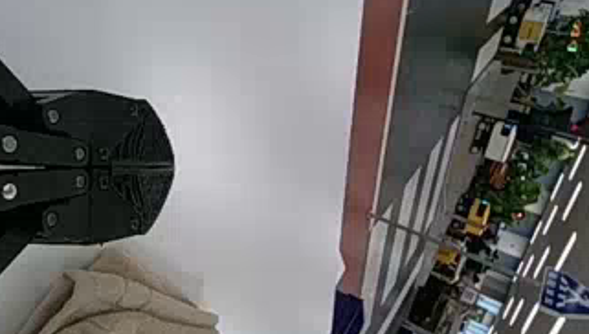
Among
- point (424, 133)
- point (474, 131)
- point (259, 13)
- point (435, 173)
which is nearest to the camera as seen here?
point (259, 13)

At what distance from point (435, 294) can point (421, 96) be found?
5943mm

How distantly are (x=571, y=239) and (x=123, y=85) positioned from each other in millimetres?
9235

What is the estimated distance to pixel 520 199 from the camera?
9.642 meters

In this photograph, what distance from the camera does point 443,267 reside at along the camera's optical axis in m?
8.596

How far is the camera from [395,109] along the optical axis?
138.65 inches

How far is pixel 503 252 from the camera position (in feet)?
34.487

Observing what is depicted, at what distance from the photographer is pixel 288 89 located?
1.524 ft

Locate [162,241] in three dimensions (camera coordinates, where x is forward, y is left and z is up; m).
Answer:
(0.371, 0.122, -0.069)

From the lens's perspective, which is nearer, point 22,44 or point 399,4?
point 22,44

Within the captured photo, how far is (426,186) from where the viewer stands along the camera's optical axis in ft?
18.082

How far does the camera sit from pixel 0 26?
215 millimetres

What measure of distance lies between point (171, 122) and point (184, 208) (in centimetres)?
9.0

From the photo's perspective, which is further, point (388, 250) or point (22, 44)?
point (388, 250)

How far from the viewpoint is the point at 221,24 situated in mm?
344

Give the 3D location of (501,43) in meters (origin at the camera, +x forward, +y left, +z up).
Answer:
(7.603, -4.062, 2.428)

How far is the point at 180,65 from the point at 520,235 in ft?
39.705

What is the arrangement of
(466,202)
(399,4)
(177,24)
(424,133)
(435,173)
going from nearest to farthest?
(177,24), (399,4), (424,133), (435,173), (466,202)

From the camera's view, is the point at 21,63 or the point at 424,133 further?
the point at 424,133

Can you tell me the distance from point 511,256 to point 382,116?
918.1cm

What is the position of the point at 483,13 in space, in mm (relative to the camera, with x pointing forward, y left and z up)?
(5364, -2609, 2116)

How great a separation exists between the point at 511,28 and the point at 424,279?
17.628 ft

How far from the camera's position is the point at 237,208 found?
455 millimetres
